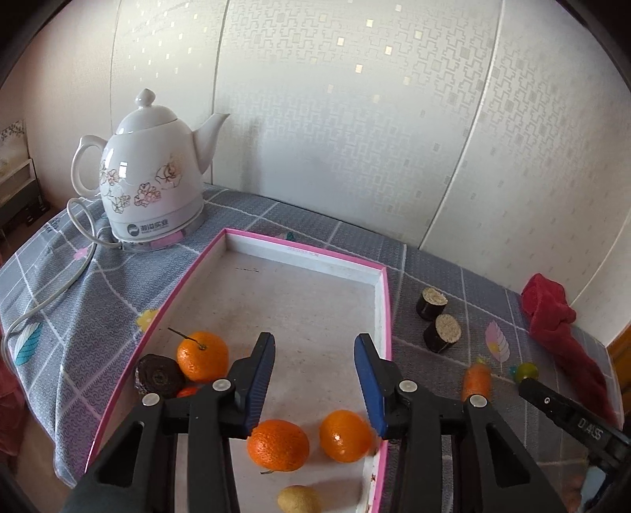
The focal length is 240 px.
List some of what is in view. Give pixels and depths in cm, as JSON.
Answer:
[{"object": "pink-rimmed white tray", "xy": [385, 316], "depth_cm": 21.1}]

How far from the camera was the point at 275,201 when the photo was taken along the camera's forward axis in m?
0.374

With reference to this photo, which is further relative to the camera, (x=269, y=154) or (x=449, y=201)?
(x=269, y=154)

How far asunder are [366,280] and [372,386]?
0.192 m

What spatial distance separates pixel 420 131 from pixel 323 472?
37.2 centimetres

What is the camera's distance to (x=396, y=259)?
1.042 feet

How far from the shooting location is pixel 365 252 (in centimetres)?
31.9

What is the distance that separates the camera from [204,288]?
0.230m

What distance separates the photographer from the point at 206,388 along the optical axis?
0.073 meters

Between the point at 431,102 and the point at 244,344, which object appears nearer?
the point at 244,344

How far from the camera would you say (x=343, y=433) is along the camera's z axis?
0.423 feet

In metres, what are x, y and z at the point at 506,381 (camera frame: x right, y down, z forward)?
(0.228, 0.126, 0.197)

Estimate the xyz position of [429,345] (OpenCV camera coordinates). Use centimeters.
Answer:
(11.9, 7.3, 22.2)

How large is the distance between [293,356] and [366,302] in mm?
100

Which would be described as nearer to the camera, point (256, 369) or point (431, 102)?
point (256, 369)

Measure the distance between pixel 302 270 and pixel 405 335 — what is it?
13.1 centimetres

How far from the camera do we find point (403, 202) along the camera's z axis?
1.067 ft

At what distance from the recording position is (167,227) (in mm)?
256
